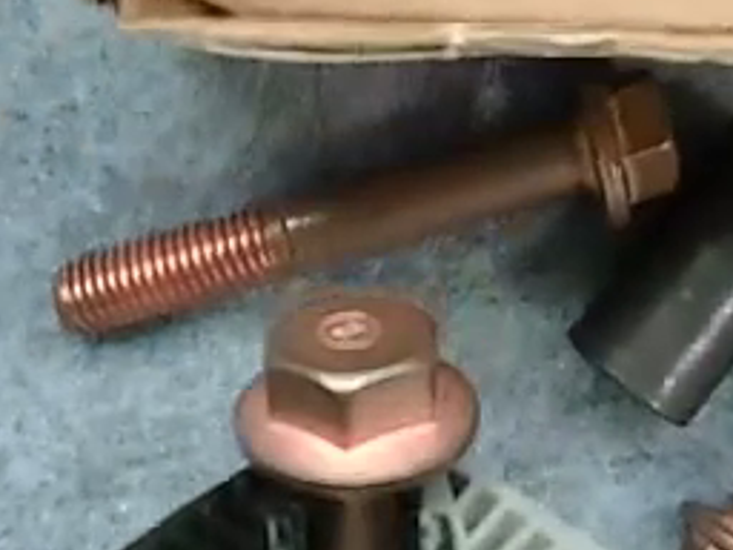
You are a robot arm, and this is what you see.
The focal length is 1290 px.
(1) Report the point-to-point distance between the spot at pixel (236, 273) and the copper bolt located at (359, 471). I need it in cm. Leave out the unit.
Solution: 4.8
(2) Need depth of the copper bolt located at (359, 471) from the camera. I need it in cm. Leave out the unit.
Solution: 11.2
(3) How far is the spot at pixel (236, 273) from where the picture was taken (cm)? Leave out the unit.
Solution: 15.5
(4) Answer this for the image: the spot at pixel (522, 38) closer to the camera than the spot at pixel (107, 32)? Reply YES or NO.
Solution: YES
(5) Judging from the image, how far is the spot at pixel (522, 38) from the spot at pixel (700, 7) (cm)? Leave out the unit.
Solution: 5.5
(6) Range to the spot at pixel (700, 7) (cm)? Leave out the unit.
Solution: 15.3
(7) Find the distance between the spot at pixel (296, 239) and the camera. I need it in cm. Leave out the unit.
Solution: 15.4
